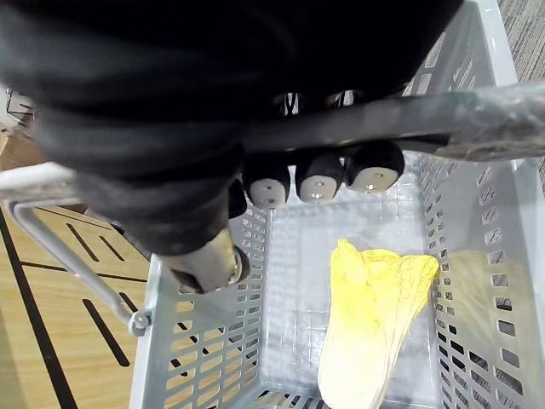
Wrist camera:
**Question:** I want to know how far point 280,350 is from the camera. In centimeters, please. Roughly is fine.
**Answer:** 34 cm

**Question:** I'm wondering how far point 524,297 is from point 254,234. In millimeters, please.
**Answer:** 254 mm

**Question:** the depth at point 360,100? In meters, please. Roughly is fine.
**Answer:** 0.07 m

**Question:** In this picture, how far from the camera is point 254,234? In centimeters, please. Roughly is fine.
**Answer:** 33 cm

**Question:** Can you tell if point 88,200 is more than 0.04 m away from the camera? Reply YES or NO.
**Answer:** YES

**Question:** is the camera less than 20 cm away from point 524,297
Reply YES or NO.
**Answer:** YES

